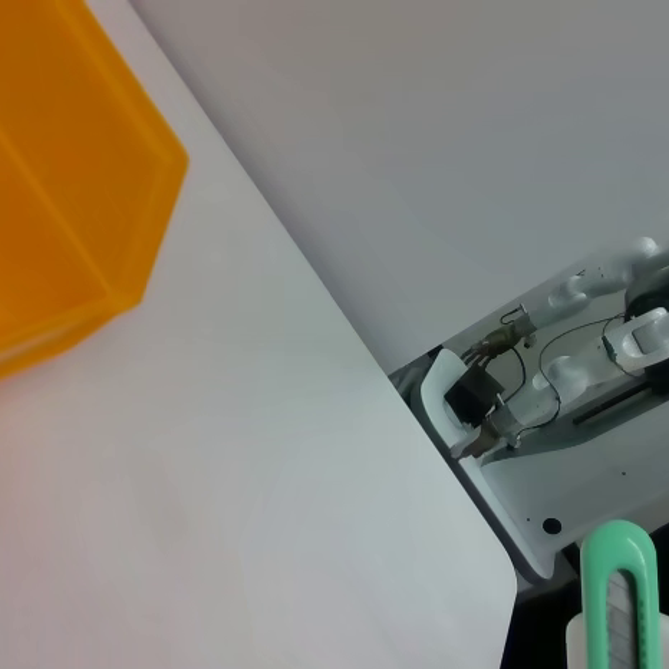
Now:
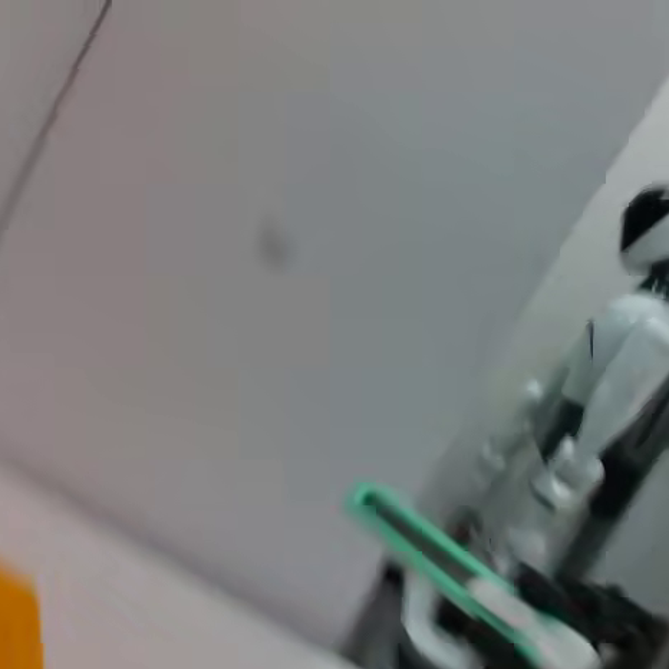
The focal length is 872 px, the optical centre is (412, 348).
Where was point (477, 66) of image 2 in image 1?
out of view
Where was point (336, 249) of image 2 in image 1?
[523, 64]
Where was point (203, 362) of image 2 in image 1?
[346, 142]
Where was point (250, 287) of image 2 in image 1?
[419, 77]
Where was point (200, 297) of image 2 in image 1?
[364, 72]
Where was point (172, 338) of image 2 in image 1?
[323, 106]
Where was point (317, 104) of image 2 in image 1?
out of view
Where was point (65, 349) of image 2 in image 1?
[214, 82]
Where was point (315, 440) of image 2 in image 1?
[431, 259]
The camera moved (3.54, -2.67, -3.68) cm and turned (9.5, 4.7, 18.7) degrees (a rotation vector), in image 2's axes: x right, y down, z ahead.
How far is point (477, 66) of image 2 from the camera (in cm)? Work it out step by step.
Same point in image 1: out of view, so can't triangulate
Depth by eye ~ 67.3 cm
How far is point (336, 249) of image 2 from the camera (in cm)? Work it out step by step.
Same point in image 1: (523, 64)
Lens distortion: small
With the camera's turn undone = (523, 64) rotated by (-9.5, -4.7, -18.7) degrees = (379, 207)
Shift in x = 379 - 336 = 43 px
Pixels from centre = 379 - 412 = -33 px
Depth = (focal length * move right - pixels from centre * move ahead) / shift = (872 * 3.54 - (-33) * (-3.68)) / 43 = (3086.88 - 121.44) / 43 = 2965.44 / 43 = 69.0 cm
